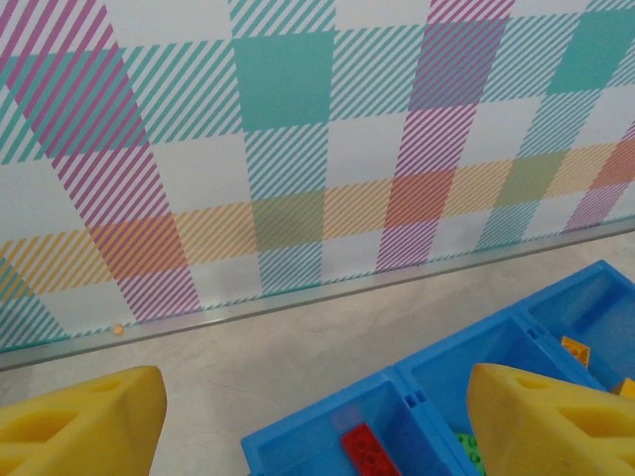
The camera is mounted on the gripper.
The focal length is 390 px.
**Question:** What's the camera depth reading for the red brick near (369, 451), in centimetres? Use a full sentence.
**Answer:** Relative to the camera, the red brick near (369, 451) sits at a depth of 39.5 cm.

**Question:** how far away is the checked wall near (288, 120) from the camera in this shot
(Unit: centimetres) Use a full sentence.
**Answer:** Along the camera's viewing axis, the checked wall near (288, 120) is 38.3 cm out.

**Question:** The spot at pixel (516, 33) is how far from the spot at pixel (455, 139), in centimetres? Use a full sentence.
**Answer:** Measured point to point, the spot at pixel (455, 139) and the spot at pixel (516, 33) are 12.0 cm apart.

**Question:** Is the spot at pixel (455, 139) nearer to the camera than the spot at pixel (516, 33), or the other way round? Use a full sentence.
**Answer:** In this photo, of the spot at pixel (516, 33) and the spot at pixel (455, 139), the one closer to the camera is the spot at pixel (516, 33).

**Question:** Between the spot at pixel (611, 287) and the spot at pixel (469, 276), which is at greater depth? Use a full sentence.
**Answer:** Measured from the camera, the farther of the spot at pixel (611, 287) and the spot at pixel (469, 276) is the spot at pixel (469, 276).

**Question:** What's the depth of the spot at pixel (289, 368) in this frame, in centimetres? Use a full sentence.
**Answer:** The spot at pixel (289, 368) appears at a camera distance of 48.0 cm.

**Question:** For the log: distance between the checked wall near (288, 120) and the red brick near (369, 451), in centimetres? Use a full sentence.
**Answer:** The Euclidean distance from the checked wall near (288, 120) to the red brick near (369, 451) measures 34.4 cm.

**Question:** I'm trying to tell which is farther from the camera, the spot at pixel (93, 281) or the spot at pixel (247, 287). Use a full sentence.
**Answer:** Seen from the camera, of the spot at pixel (93, 281) and the spot at pixel (247, 287) the further one is the spot at pixel (247, 287).

